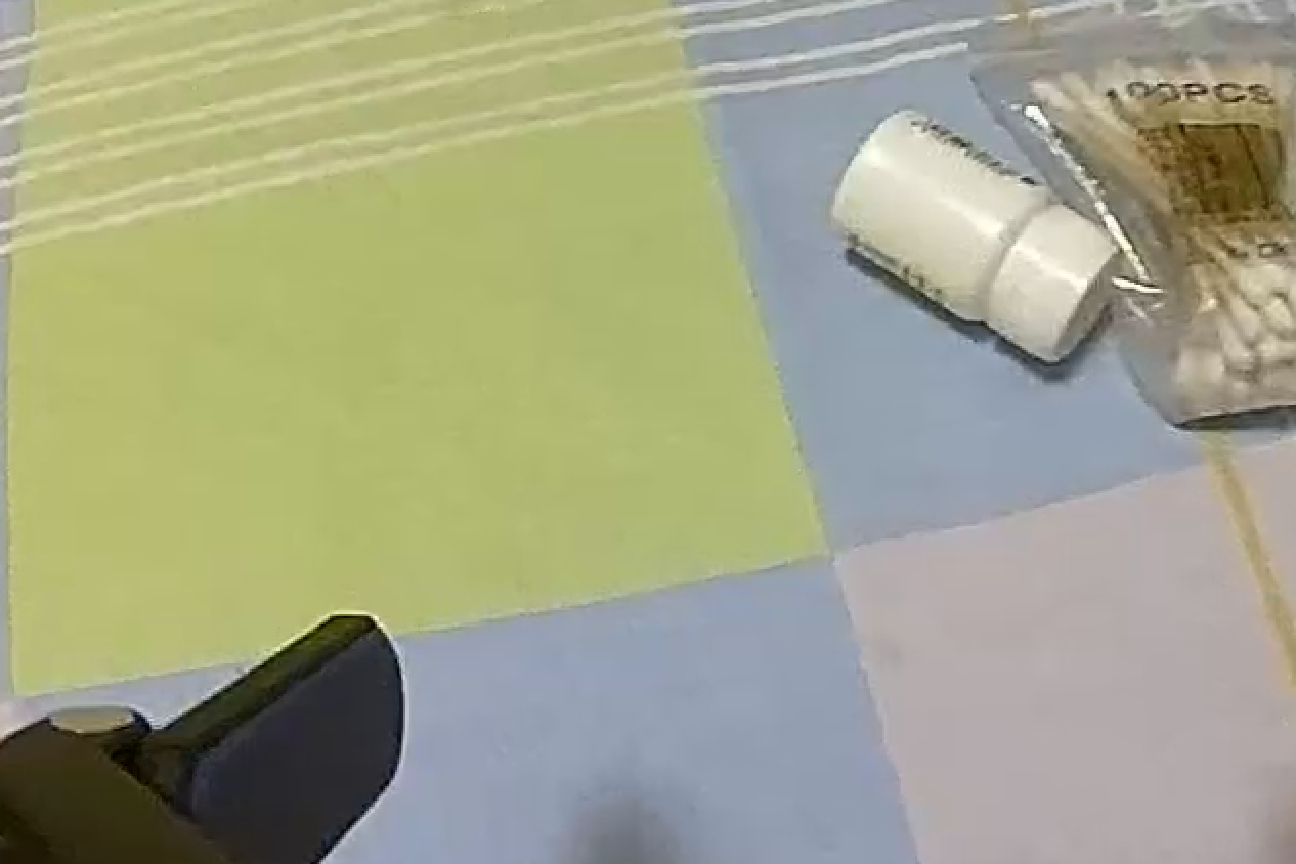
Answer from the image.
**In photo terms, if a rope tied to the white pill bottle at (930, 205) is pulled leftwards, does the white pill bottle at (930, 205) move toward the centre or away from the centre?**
Toward the centre.

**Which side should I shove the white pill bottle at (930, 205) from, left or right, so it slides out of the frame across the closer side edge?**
Left.

